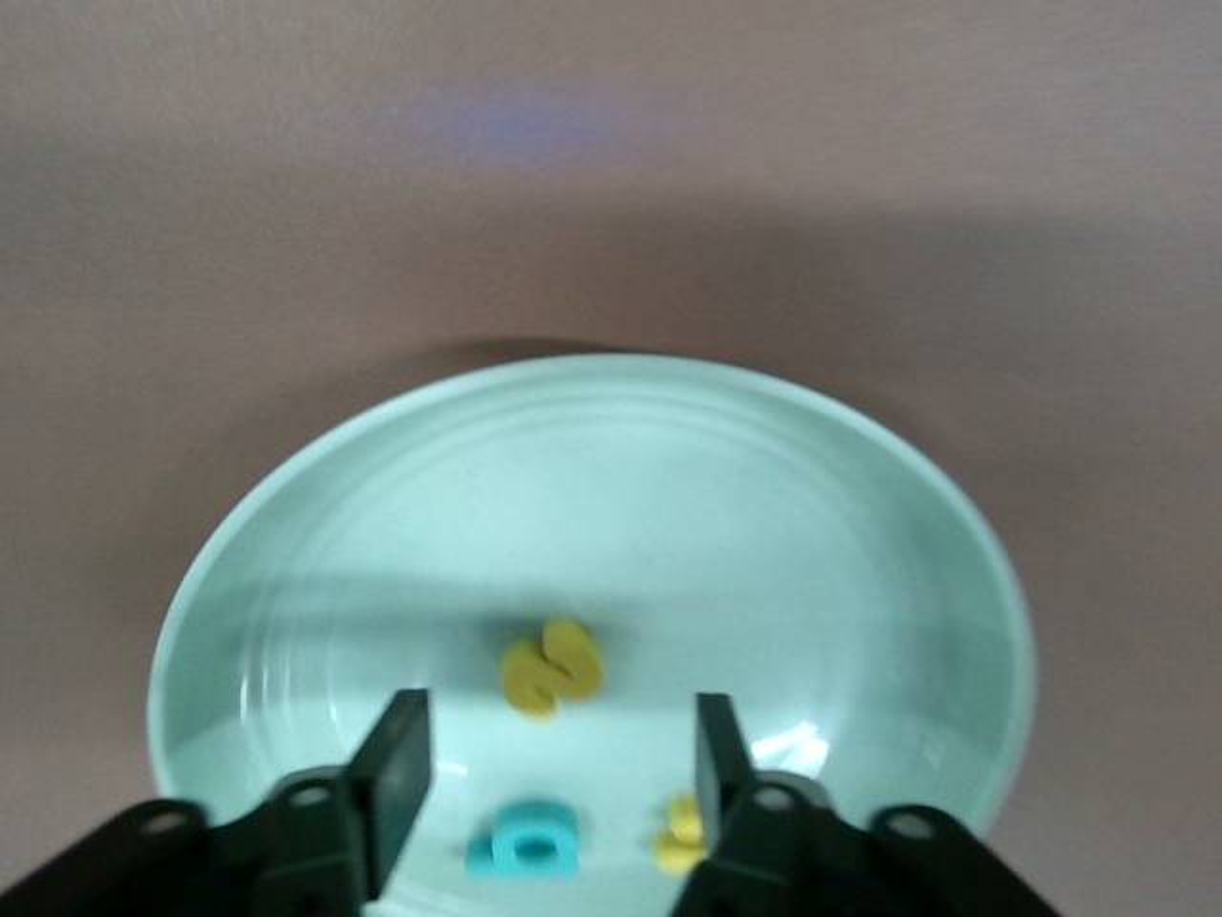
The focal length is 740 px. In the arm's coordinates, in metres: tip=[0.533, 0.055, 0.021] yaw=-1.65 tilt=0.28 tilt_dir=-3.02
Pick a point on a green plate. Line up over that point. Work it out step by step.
Green plate: pixel (839, 499)
Where the gripper would land: (566, 686)
Offset right in the picture ~ 0.063 m
Offset up in the picture ~ 0.046 m
Picture right, in the arm's axes = (cos(yaw), sin(yaw)) = (cos(-1.65), sin(-1.65)) = (-0.079, -0.997)
Picture up, in the arm's axes = (-sin(yaw), cos(yaw)) = (0.997, -0.079)
Move = offset right * picture right + offset up * picture up = 0.063 * (-0.079, -0.997) + 0.046 * (0.997, -0.079) = (0.041, -0.066) m
Target = tip + move = (0.533, 0.055) + (0.041, -0.066) = (0.574, -0.011) m
Length of the move = sqrt(0.041**2 + (-0.066)**2) = 0.078 m
Lined up to begin with (within 0.02 m)? 0.078 >= 0.02, so no
